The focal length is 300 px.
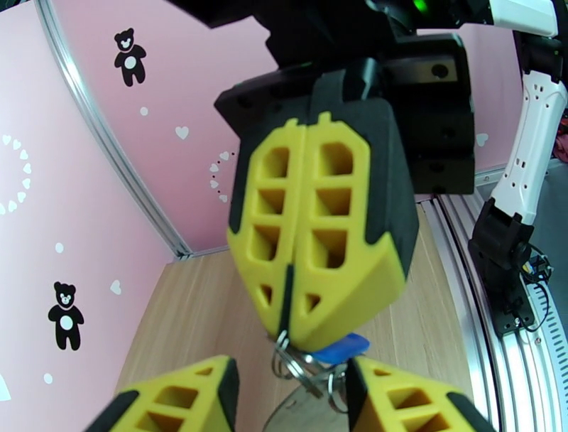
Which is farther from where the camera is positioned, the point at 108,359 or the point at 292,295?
the point at 108,359

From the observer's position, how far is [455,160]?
0.337ft

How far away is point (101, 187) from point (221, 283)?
0.406 m

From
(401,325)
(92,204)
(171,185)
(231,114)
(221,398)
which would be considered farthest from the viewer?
(171,185)

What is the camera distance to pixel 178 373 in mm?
72

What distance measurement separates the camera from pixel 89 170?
0.614 metres

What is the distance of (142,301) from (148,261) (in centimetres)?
11.8

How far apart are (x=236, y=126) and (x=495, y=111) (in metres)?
0.647

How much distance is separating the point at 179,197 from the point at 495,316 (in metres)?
0.768

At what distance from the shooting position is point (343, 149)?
0.081 meters

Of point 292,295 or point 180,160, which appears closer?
point 292,295

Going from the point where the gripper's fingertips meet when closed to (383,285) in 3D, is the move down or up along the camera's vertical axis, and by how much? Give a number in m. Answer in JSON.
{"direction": "up", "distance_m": 0.031}

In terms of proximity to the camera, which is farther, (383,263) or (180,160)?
(180,160)

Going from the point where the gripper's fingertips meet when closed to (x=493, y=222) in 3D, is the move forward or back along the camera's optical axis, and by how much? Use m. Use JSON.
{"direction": "forward", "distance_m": 0.230}

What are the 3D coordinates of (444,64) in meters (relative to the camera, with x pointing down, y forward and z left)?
(-0.054, 0.079, -0.052)

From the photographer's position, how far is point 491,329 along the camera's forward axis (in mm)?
338

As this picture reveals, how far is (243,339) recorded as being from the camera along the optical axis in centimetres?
50.8

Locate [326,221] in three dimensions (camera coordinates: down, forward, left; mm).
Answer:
(0, 77, -9)

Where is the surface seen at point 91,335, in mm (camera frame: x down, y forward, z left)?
(252, 509, 448)

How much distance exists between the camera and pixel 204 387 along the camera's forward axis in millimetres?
68

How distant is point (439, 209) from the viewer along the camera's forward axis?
0.577m

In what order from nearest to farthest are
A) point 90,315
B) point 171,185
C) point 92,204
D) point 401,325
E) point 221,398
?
point 221,398
point 401,325
point 90,315
point 92,204
point 171,185

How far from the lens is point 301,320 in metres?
0.075

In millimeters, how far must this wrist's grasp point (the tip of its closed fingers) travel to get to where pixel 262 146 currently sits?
74

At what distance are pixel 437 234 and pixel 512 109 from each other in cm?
36.2

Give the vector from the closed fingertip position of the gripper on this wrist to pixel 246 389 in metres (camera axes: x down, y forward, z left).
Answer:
(0.221, 0.333, 0.076)

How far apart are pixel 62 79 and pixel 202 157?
491 millimetres
